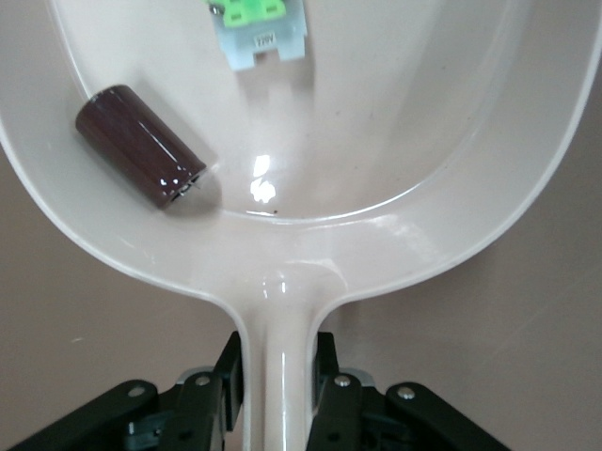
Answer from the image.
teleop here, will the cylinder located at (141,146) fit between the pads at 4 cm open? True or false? True
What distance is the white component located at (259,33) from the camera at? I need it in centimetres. 15.9
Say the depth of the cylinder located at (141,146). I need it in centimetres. 16.3
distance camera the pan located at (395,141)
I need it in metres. 0.169
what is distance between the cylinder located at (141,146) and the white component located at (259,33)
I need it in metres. 0.072
